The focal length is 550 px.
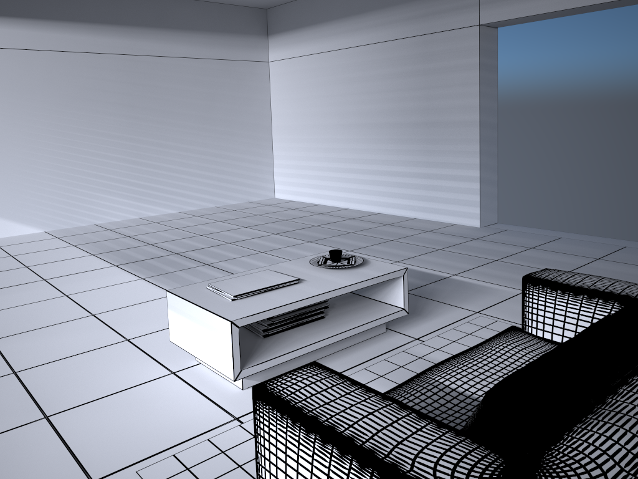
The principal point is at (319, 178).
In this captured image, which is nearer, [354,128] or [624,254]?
[624,254]

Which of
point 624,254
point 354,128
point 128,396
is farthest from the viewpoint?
point 354,128

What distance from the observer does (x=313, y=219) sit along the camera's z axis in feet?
23.1

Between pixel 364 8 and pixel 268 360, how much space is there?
5.60 metres

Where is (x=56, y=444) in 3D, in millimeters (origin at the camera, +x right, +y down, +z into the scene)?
(-1059, 1071, 2214)

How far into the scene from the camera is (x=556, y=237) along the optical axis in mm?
5532

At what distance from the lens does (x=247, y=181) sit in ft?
28.7

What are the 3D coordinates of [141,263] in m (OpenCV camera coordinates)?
(-1.65, 0.79, 5.08)

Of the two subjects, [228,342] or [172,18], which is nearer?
[228,342]

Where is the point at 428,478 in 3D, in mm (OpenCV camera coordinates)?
(217, 595, 1088)

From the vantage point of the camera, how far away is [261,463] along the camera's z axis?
1.49 meters

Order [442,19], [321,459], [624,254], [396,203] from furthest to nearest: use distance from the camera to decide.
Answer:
[396,203]
[442,19]
[624,254]
[321,459]

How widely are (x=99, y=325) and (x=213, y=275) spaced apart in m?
1.21

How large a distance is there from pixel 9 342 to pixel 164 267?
5.50 feet

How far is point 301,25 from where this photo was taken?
8184 millimetres

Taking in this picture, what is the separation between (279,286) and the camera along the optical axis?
113 inches

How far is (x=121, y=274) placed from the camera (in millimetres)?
4721

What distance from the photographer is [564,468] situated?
43.6 inches

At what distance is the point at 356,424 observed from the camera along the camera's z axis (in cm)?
129

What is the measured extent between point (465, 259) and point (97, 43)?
17.5ft

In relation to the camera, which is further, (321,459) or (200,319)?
(200,319)

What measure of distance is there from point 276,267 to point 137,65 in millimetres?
5152

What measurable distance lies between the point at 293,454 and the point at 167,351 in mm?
1906
